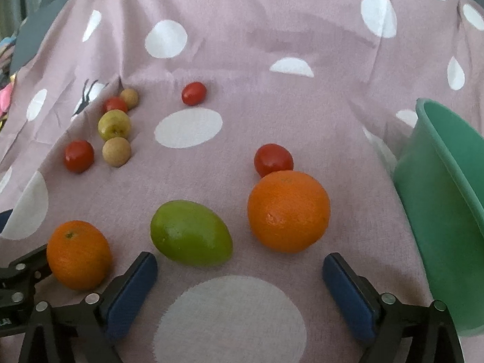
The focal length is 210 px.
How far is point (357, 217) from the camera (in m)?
0.116
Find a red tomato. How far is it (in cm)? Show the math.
Position in the image: (272, 157)
Opposite edges: (254, 163), (290, 154)
Span in pixels = √((290 − 254)² + (163 − 154)²) = 37 px
Actual span ≈ 2.6 cm
Depth = focal length × actual span / span in pixels = 210 × 2.6 / 37 = 14.8 cm
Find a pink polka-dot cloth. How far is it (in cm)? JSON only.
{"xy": [315, 58], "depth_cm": 24.8}
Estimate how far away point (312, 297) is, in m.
0.097
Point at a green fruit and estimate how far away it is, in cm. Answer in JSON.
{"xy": [186, 231], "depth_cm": 9.7}
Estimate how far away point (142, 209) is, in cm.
13.8
